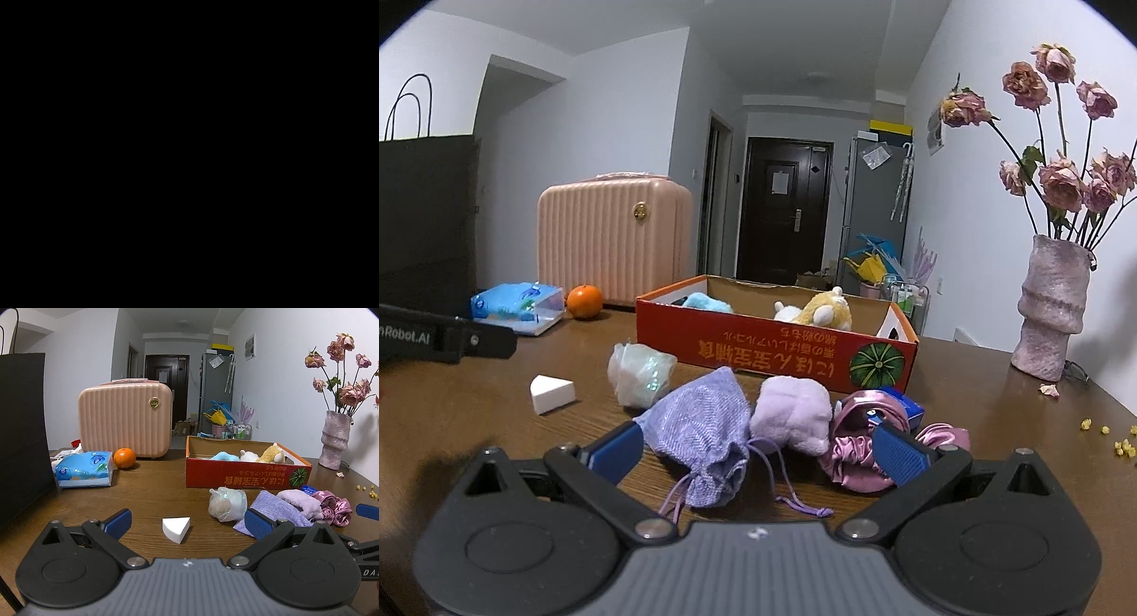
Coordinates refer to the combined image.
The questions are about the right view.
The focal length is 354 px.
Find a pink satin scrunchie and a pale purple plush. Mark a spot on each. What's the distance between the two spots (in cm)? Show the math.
Pink satin scrunchie: at (858, 448), depth ≈ 22.0 cm
Pale purple plush: at (794, 412), depth ≈ 22.3 cm
Difference across the image ≈ 5.0 cm
Depth difference = 22.3 - 22.0 = 0.3 cm
Distance = √(difference across the image² + depth difference²) = √(5.0² + 0.3²) = 5.0 cm
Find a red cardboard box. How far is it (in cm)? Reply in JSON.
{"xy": [758, 346], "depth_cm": 38.0}
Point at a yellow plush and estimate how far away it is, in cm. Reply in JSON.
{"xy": [827, 308], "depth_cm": 37.1}
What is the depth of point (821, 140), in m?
4.134
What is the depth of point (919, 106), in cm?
225.8
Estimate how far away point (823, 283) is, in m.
4.228
